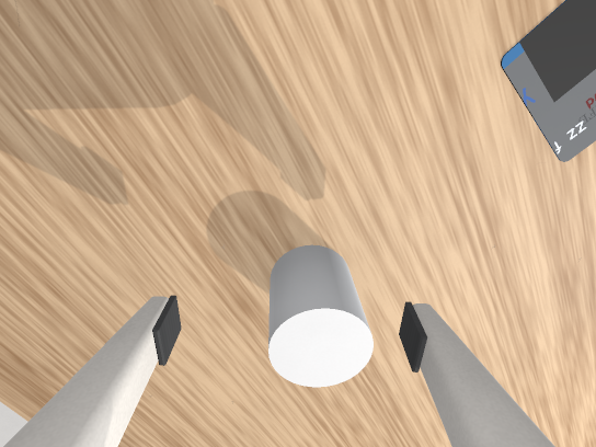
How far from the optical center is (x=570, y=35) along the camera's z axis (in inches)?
4.98

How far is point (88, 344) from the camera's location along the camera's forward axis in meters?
0.174

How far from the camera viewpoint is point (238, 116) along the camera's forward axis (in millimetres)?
132

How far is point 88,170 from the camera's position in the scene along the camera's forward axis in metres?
0.137

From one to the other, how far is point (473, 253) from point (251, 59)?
0.127 metres

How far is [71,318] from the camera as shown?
0.166 meters

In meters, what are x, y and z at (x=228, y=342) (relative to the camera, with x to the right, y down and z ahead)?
(-0.036, 0.061, 0.178)

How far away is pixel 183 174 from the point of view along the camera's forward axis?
14.0 centimetres

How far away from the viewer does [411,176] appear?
0.480ft

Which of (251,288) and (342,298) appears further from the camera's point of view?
(251,288)

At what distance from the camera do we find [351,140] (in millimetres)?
138

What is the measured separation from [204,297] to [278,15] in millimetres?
120

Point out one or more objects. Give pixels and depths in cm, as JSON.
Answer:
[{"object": "card", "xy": [584, 62], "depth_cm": 13.1}, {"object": "cylinder", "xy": [316, 319], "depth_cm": 11.9}]

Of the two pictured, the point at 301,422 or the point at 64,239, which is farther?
the point at 301,422

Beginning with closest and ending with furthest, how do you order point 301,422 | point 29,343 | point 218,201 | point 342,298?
point 342,298
point 218,201
point 29,343
point 301,422

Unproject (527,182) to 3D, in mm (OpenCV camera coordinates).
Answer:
(97, -17, 150)

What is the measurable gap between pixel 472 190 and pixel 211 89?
113mm

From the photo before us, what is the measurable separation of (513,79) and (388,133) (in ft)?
0.157
